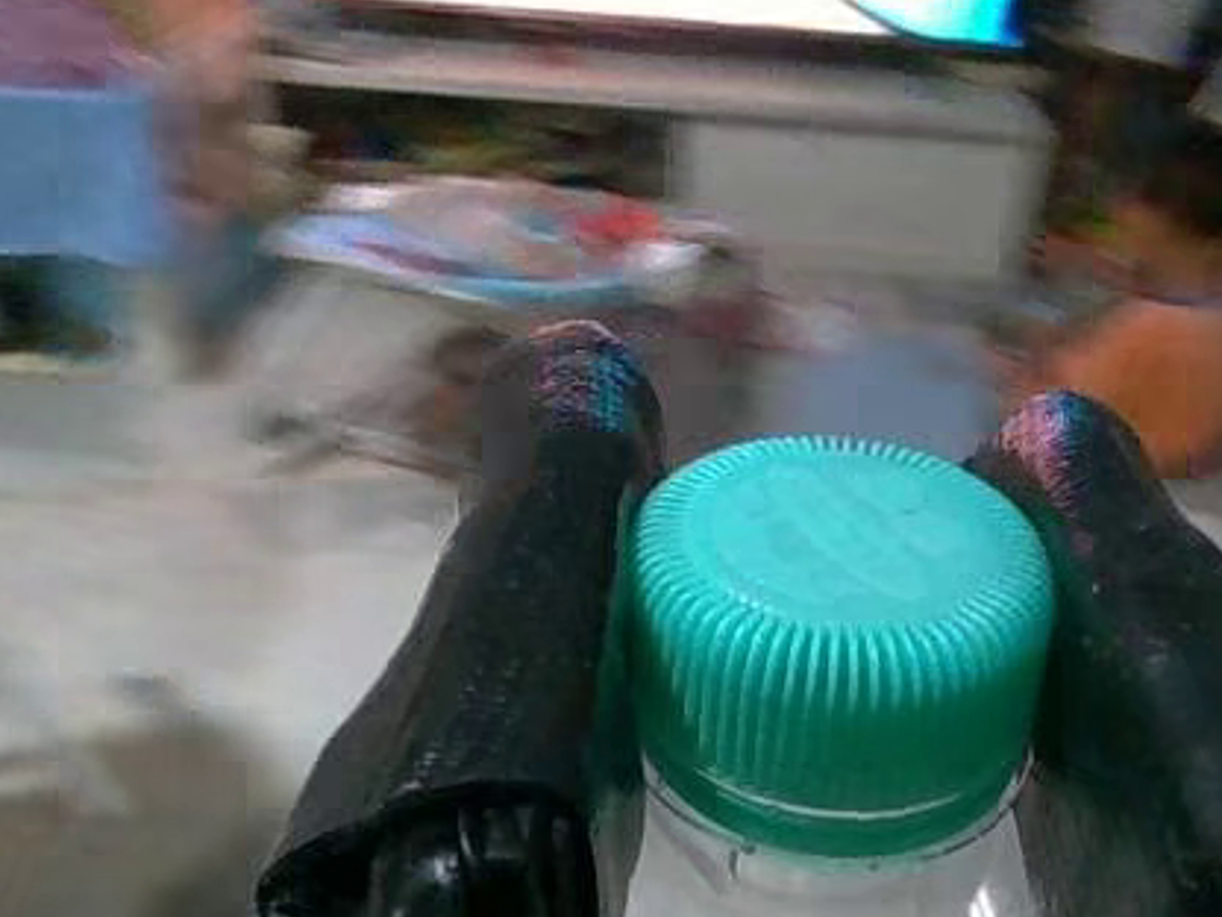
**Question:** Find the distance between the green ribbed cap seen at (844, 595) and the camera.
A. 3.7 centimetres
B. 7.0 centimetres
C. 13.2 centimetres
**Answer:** B

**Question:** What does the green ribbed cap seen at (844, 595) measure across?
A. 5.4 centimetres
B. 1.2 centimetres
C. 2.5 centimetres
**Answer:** C

